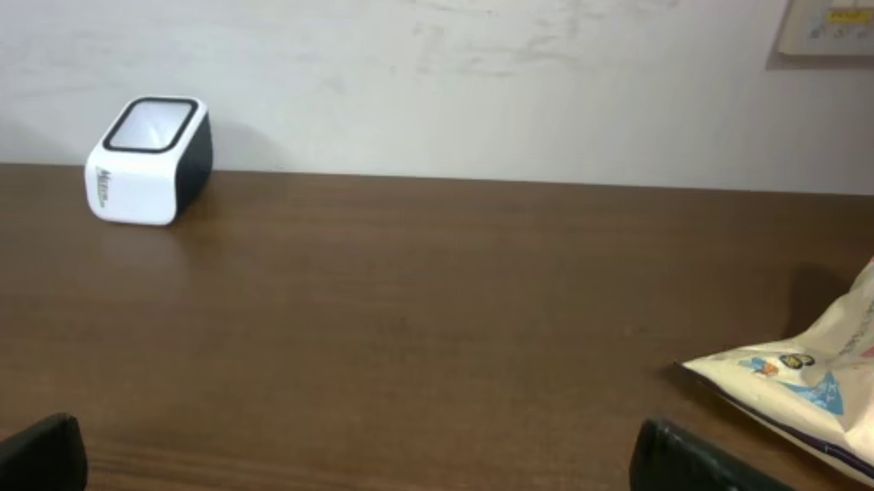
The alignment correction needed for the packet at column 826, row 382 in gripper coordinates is 25.3 cm right and 12.5 cm down.
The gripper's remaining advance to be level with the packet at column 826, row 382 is 17.2 cm.
